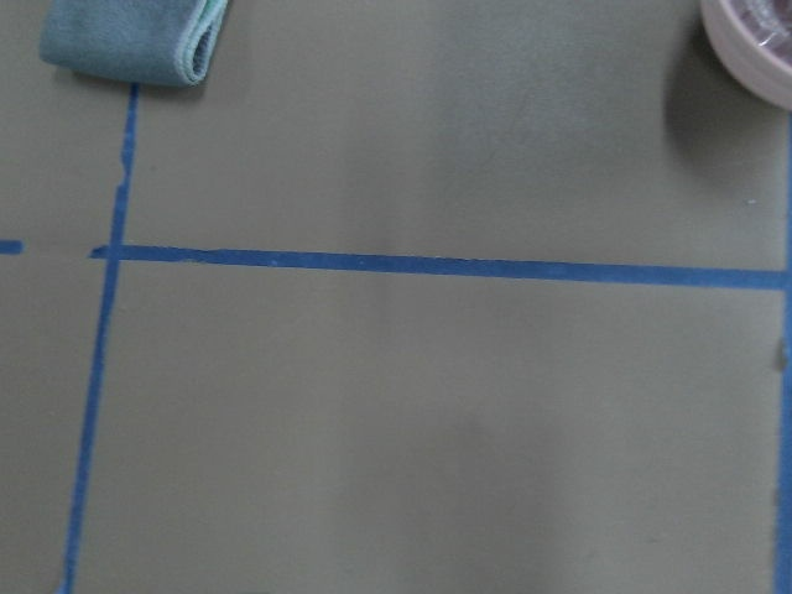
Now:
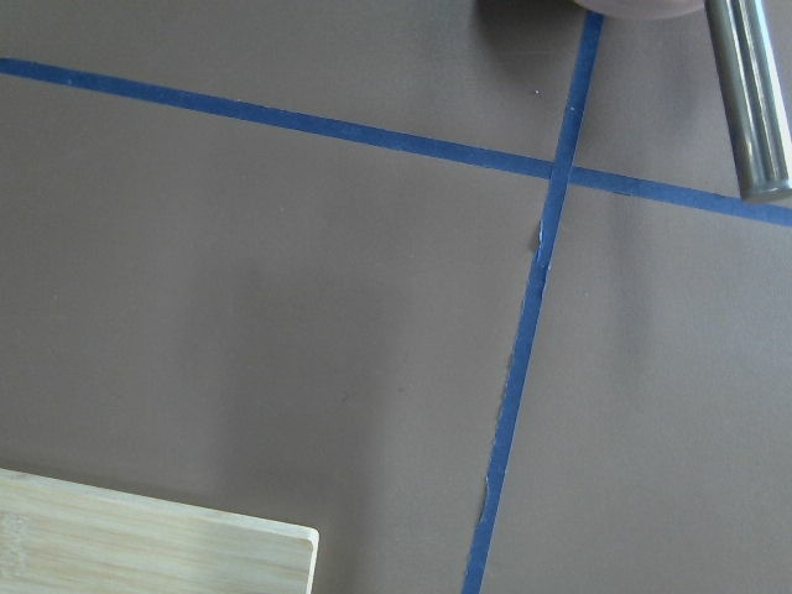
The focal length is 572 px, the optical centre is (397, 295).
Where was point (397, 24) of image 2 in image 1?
[587, 158]
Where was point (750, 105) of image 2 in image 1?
out of view
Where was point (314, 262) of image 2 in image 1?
[538, 409]
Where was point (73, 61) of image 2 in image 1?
[276, 243]
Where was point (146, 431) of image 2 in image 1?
out of view
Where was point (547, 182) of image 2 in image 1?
[781, 293]
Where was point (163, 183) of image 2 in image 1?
[374, 347]
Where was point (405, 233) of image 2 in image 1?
[631, 367]
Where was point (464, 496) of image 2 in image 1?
out of view
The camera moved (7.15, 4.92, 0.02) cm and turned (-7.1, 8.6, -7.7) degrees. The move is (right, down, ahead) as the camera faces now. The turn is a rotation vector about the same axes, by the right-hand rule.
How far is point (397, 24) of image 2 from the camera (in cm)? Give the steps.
Same point in image 1: (587, 158)
Lens distortion: small
With the camera's turn undone = (587, 158) rotated by (7.1, -8.6, 7.7) degrees = (522, 109)
Shift in x = 522 - 397 = 125 px
Pixels from centre = 522 - 397 = 125 px
Depth = (focal length · move right - pixels from centre · move ahead) / shift = (572 · 7.15 - 125 · 0.02) / 125 = (4089.8 - 2.5) / 125 = 4087.3 / 125 = 32.7 cm
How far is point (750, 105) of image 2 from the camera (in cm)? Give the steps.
Same point in image 1: out of view, so can't triangulate
Depth ≈ 21.8 cm
